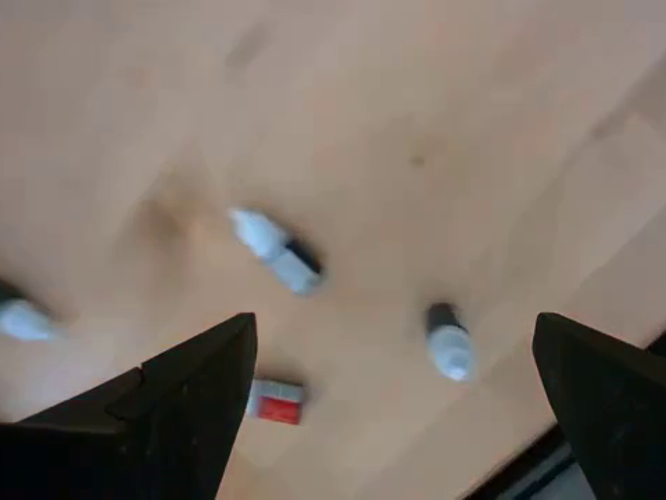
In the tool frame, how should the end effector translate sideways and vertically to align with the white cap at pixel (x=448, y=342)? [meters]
0.037m to the right, 0.047m down.
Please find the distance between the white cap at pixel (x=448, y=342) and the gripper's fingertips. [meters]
0.096m.
